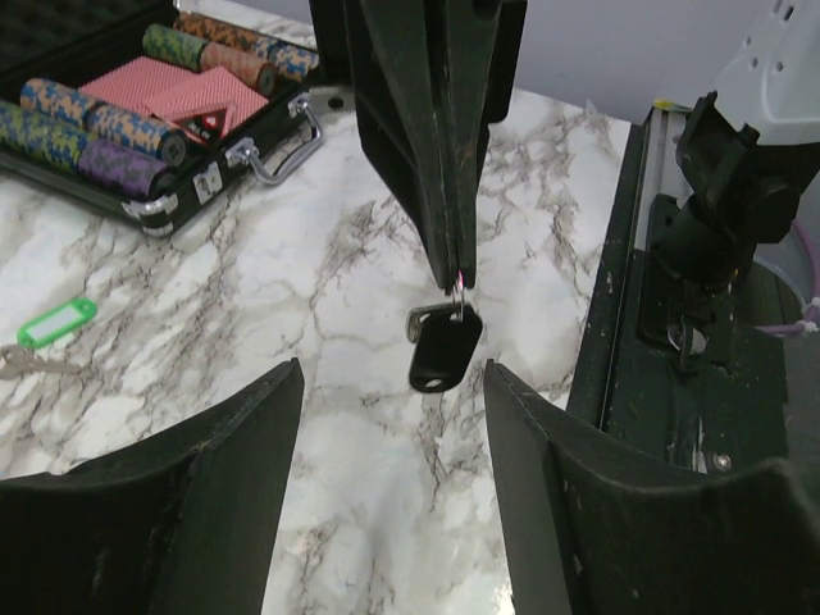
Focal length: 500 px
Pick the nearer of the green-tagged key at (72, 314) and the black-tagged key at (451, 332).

the black-tagged key

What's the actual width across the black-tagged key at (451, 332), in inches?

~0.8 in

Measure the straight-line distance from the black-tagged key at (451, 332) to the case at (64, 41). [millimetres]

~545 mm

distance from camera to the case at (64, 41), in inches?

~19.1 in

